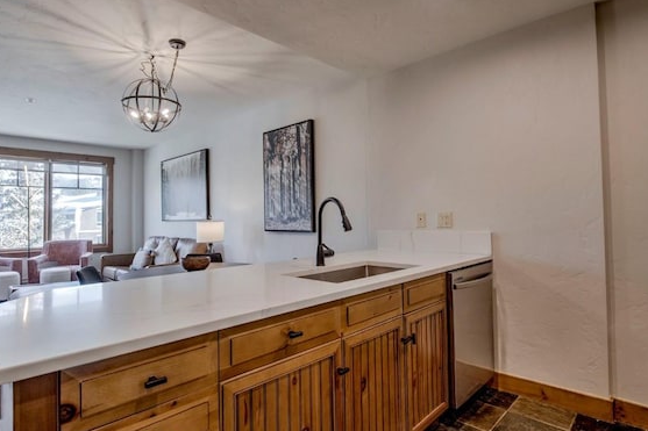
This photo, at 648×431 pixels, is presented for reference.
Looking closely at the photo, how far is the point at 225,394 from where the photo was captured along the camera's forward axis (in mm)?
1051

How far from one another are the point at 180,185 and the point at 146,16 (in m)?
3.69

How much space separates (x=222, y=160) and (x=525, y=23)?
3750 mm

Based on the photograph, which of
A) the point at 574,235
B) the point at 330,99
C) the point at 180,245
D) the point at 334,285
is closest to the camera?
the point at 334,285

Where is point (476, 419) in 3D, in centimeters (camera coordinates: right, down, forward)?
(83, 112, 209)

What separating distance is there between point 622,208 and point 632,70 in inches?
29.9

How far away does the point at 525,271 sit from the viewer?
238 centimetres

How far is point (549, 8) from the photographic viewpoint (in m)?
2.15

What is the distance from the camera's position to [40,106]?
160 inches

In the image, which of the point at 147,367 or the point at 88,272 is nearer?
the point at 147,367

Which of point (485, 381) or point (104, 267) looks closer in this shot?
point (485, 381)

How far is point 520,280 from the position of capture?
241 centimetres

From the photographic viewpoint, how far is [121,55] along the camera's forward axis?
2803 millimetres

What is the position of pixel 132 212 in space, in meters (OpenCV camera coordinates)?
(-3.66, -0.07, 6.87)

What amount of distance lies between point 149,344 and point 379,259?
1653 mm

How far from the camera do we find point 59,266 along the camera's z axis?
5664 mm

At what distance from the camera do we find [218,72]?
3249mm

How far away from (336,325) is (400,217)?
169 cm

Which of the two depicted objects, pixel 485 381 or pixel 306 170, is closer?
pixel 485 381

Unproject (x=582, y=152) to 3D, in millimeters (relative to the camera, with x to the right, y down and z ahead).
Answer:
(1468, -361, 2159)

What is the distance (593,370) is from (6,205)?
7386mm

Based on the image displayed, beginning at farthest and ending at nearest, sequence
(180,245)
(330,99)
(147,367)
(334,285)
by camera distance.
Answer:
(180,245) → (330,99) → (334,285) → (147,367)

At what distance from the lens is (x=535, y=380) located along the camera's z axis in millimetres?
2349
